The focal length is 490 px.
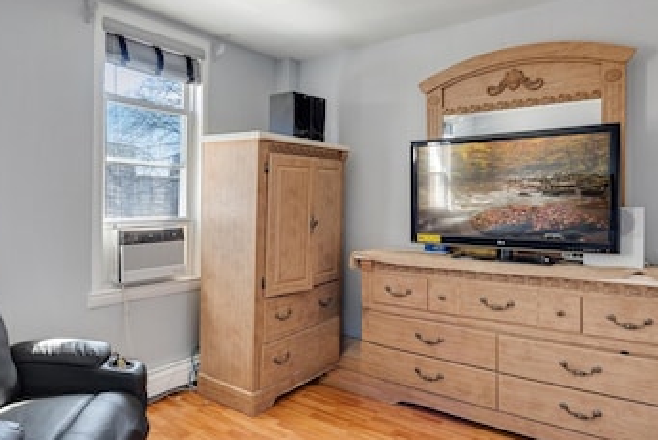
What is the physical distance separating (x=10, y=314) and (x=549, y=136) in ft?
9.73

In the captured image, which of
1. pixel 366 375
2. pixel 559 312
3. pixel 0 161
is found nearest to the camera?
pixel 0 161

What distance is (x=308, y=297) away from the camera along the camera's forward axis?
130 inches

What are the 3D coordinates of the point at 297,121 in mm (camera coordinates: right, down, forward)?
(-247, -687, 3446)

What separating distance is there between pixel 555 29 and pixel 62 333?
130 inches

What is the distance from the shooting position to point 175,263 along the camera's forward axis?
3.02m

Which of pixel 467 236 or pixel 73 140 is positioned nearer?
pixel 73 140

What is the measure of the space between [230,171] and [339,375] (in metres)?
1.57

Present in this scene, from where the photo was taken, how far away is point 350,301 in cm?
392

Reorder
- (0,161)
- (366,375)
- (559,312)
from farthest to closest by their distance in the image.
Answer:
1. (366,375)
2. (559,312)
3. (0,161)

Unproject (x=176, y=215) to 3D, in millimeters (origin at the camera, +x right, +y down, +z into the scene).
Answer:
(-1058, -32, 3259)

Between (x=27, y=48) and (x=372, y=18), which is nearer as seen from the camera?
(x=27, y=48)

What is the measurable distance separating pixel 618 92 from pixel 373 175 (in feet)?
4.98

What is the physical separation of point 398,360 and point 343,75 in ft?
7.12

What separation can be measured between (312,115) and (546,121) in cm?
145

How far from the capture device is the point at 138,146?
2.94 meters

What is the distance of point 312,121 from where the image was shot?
3.59m

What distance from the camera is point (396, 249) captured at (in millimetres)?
3573

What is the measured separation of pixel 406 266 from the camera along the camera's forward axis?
3037 millimetres

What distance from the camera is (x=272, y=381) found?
9.72 feet

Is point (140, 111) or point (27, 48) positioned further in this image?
point (140, 111)

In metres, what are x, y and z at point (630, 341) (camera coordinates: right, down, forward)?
(1.33, 0.55, 2.52)

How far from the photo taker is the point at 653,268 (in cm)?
281
